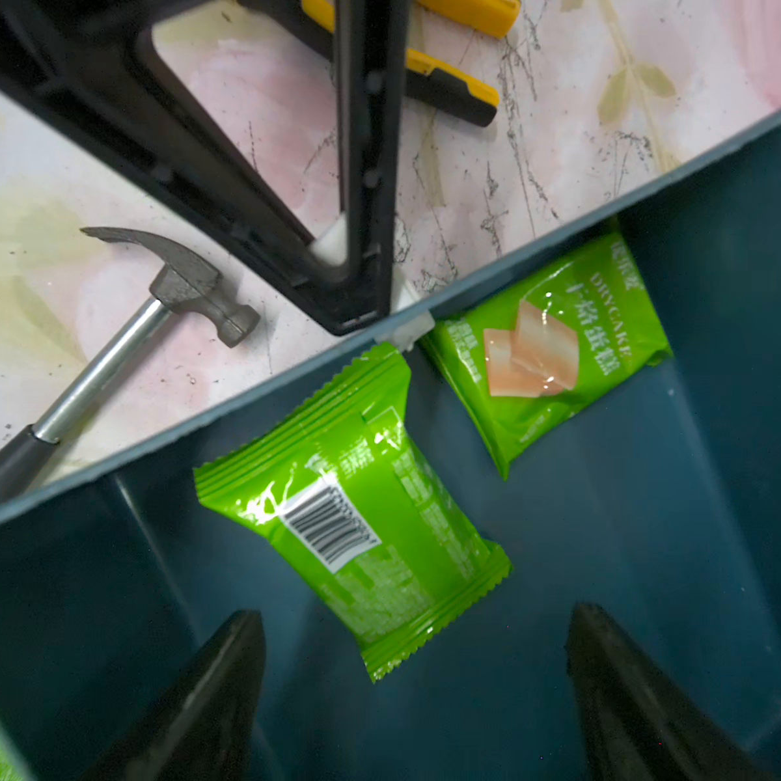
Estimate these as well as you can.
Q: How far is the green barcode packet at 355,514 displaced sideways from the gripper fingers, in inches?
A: Left: 0.6 in.
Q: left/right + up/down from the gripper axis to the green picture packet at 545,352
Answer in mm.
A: Right: 38 mm; up: 38 mm.
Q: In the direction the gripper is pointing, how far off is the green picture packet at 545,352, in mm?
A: Around 58 mm.
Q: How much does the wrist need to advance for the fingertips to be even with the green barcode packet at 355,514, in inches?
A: Around 0.7 in.
